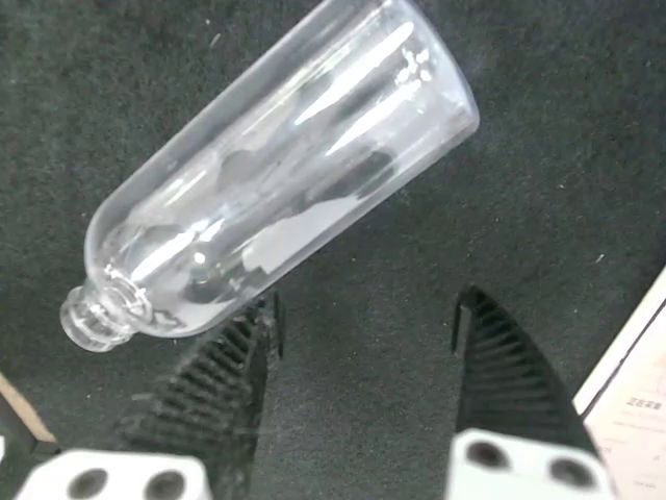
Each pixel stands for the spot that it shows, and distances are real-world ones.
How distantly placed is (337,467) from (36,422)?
4.39 inches

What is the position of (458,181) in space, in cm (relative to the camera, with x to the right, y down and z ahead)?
(3.8, -1.8, 13.6)

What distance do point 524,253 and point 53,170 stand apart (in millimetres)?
139

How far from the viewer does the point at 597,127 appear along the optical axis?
0.428 ft

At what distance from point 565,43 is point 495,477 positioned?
0.105m

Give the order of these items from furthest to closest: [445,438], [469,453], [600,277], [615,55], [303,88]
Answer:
[445,438] → [600,277] → [615,55] → [303,88] → [469,453]

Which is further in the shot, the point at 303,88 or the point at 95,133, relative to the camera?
the point at 95,133

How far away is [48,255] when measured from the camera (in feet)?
0.459

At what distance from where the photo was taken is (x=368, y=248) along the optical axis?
14.4 centimetres

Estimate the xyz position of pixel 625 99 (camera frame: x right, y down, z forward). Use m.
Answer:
(0.080, -0.039, 0.127)

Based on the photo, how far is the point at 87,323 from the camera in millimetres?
112

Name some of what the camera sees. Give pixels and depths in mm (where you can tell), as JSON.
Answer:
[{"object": "clear uncapped bottle", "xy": [276, 172]}, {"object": "white sheet", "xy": [634, 396], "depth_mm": 166}]

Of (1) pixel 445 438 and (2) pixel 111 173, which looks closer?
(2) pixel 111 173

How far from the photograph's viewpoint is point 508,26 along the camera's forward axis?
11.8cm

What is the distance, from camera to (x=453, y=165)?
13.4 centimetres

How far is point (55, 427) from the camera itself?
168mm

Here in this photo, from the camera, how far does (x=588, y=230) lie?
0.473 feet

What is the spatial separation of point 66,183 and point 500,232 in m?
0.126
